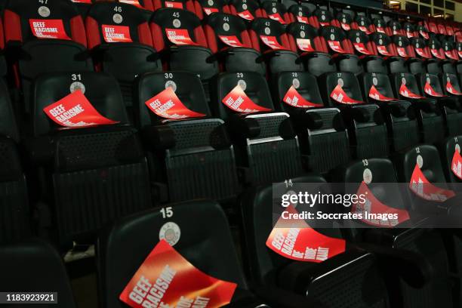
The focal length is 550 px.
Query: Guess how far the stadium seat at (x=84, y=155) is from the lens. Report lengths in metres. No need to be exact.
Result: 2.40 metres.
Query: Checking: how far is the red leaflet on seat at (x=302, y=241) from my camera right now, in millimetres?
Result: 2132 millimetres.
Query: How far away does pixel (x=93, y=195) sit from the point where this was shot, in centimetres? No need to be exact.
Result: 238 centimetres.
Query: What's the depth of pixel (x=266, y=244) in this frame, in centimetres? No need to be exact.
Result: 206 centimetres.
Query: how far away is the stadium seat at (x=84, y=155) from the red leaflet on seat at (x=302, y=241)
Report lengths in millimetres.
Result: 1009 millimetres.
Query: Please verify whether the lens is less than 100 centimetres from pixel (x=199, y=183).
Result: Nope.
